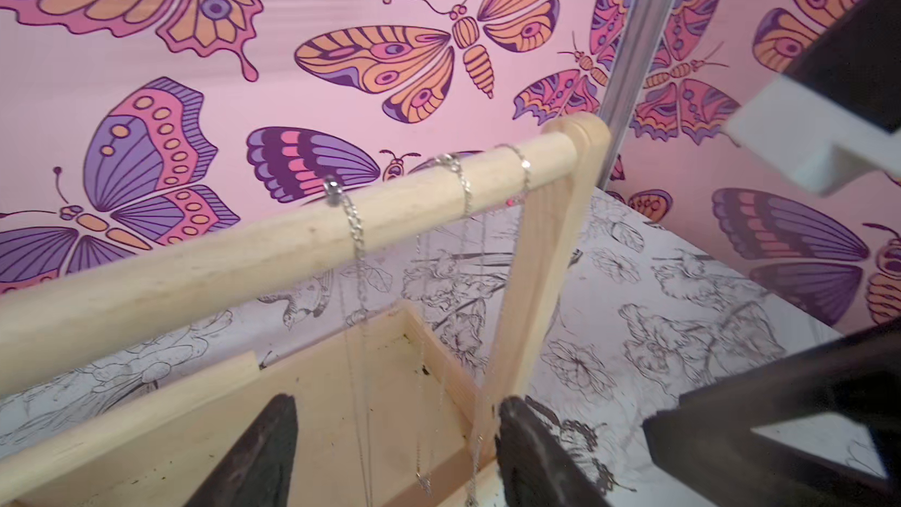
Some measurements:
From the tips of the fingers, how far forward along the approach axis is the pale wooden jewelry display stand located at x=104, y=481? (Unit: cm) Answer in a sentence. Ignoring sideways offset, the pale wooden jewelry display stand located at x=104, y=481 is ahead of the fingertips along the approach axis by 8.5 centimetres.
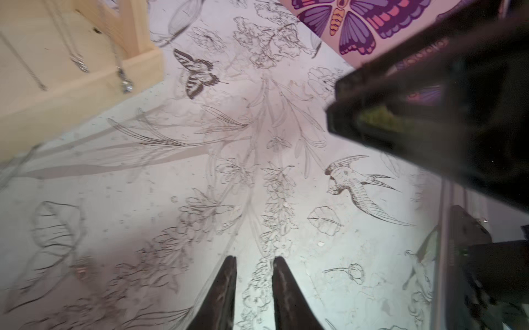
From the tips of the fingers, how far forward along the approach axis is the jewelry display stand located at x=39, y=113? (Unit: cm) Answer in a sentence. Ignoring sideways offset, the jewelry display stand located at x=39, y=113 is ahead of the fingertips along the approach axis by 9.1 centimetres.
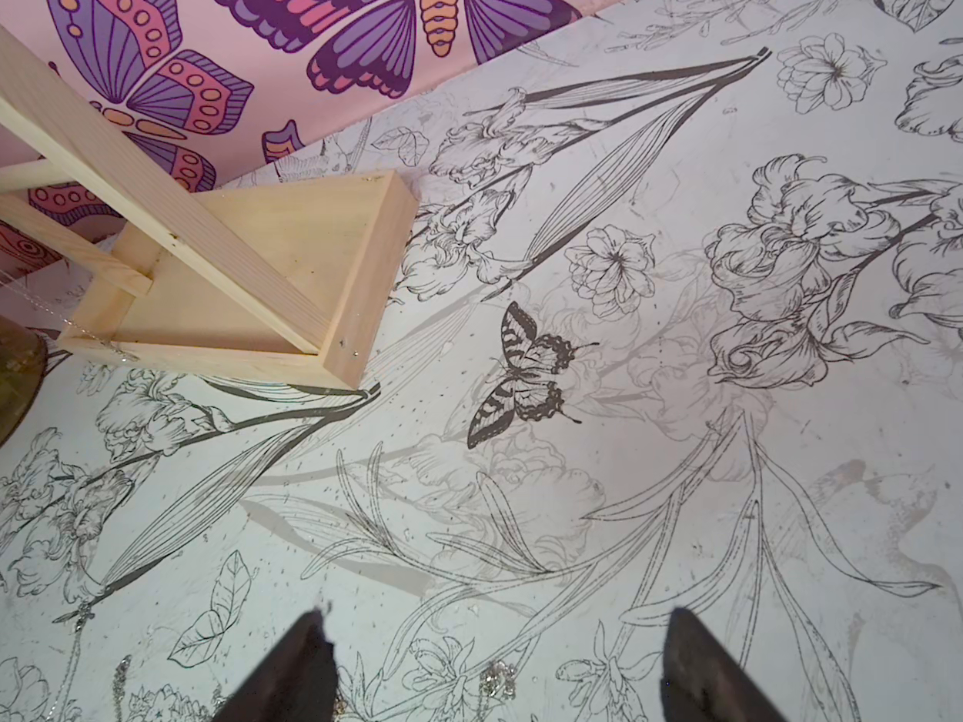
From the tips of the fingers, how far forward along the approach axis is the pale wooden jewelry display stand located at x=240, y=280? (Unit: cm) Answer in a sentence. Ignoring sideways offset, the pale wooden jewelry display stand located at x=240, y=280 is ahead of the fingertips along the approach axis by 19.9 centimetres.
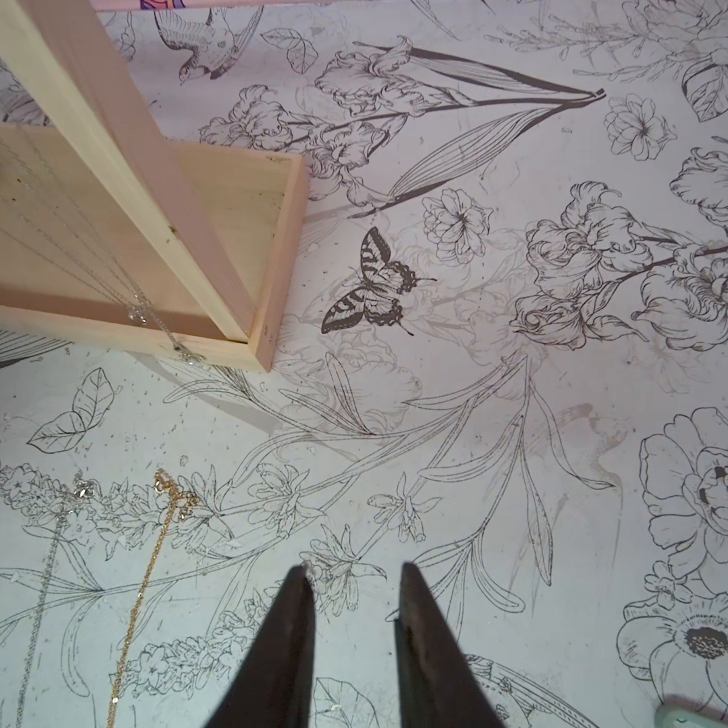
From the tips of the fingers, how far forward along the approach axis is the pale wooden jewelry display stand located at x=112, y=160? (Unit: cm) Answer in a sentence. Ignoring sideways offset, the pale wooden jewelry display stand located at x=112, y=160 is ahead of the fingertips along the approach axis by 8.8 centimetres.
